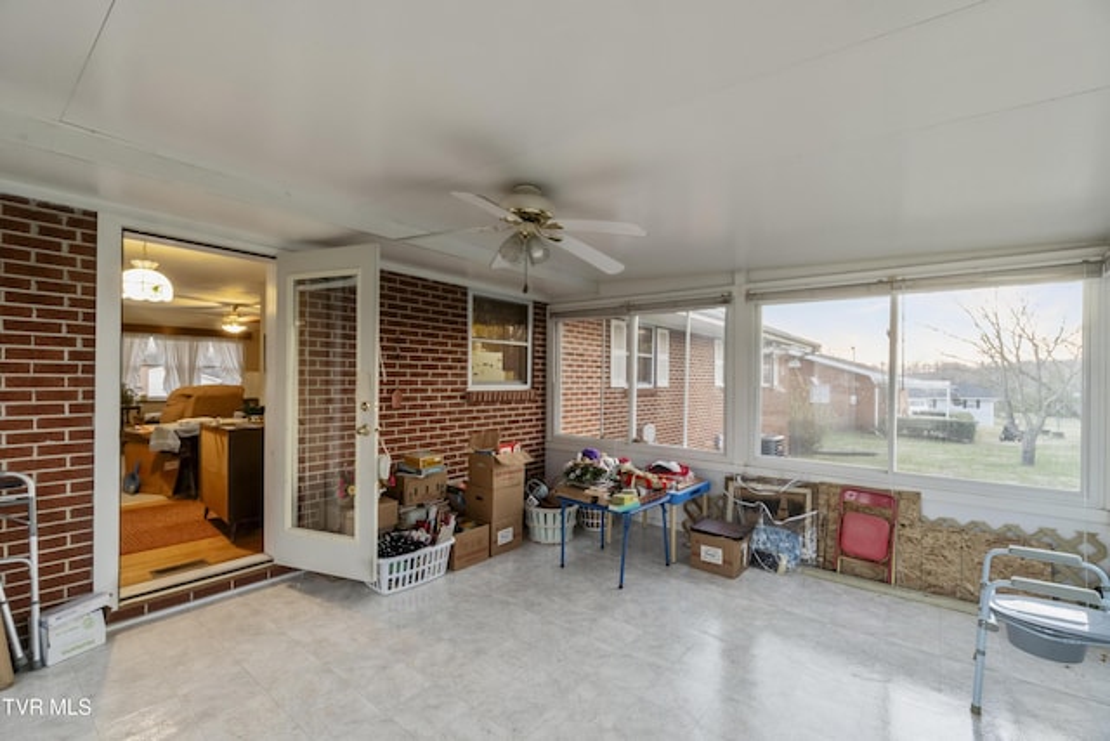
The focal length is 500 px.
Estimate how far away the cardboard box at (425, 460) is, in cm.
372.2
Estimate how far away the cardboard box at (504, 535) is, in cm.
407.0
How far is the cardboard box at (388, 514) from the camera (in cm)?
344.6
